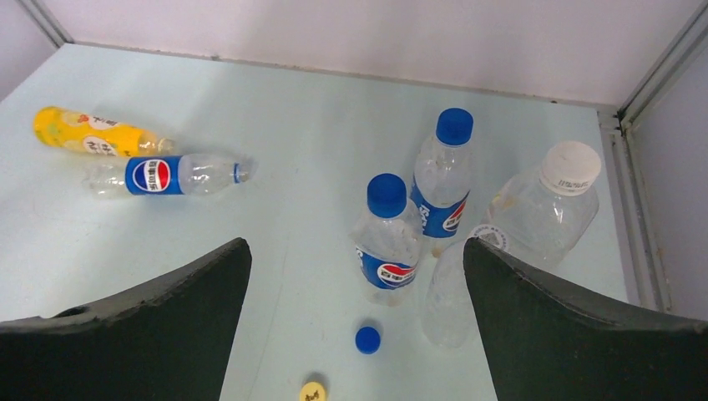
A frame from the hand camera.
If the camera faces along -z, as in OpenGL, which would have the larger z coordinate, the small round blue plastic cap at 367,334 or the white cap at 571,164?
the white cap

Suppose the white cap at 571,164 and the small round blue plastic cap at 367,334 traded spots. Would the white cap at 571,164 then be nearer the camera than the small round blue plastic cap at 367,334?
no

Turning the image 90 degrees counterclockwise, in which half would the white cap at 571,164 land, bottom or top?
top

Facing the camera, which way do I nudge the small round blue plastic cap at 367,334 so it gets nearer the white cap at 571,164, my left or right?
left

